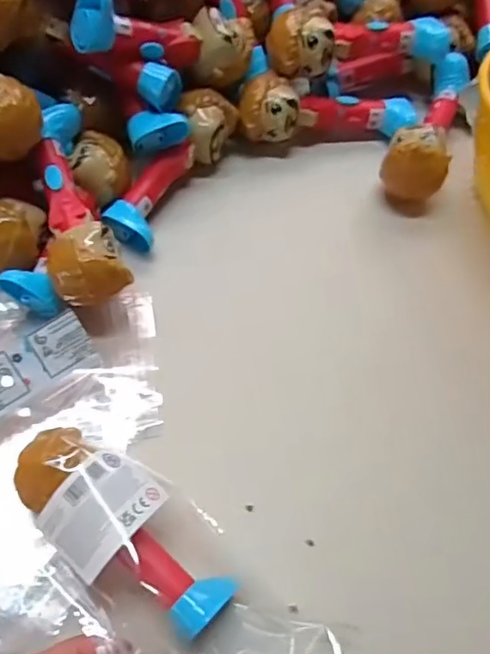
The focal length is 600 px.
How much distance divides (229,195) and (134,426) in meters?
0.19

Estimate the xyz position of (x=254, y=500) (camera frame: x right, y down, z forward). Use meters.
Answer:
(0.005, 0.095, 0.319)

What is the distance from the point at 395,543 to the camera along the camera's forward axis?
1.103 feet

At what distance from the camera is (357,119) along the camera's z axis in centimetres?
45.7

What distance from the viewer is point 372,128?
0.46m

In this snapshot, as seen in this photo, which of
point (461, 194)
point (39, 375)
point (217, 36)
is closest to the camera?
point (39, 375)

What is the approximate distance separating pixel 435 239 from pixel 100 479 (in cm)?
29.1

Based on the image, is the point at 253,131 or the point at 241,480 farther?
the point at 253,131

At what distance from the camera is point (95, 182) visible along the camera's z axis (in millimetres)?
382

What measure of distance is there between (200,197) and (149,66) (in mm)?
89

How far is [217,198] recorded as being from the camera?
17.11 inches

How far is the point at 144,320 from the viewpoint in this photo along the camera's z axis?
1.218 ft

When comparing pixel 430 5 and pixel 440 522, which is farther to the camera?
pixel 430 5

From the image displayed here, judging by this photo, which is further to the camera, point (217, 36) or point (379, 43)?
point (379, 43)

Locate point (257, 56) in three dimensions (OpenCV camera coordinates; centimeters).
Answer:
(0.7, -18.6, 43.8)

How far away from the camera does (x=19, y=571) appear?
28.4cm

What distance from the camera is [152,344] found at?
360mm

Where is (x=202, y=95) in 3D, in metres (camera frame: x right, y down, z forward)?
(-0.029, -0.152, 0.414)

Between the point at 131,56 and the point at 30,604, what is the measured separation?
0.32 meters

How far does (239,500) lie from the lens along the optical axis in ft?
1.04

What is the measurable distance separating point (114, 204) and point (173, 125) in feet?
0.21

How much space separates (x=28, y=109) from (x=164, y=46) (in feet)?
0.34

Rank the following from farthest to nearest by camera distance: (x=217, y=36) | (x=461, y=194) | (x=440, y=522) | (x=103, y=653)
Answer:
(x=461, y=194)
(x=217, y=36)
(x=440, y=522)
(x=103, y=653)
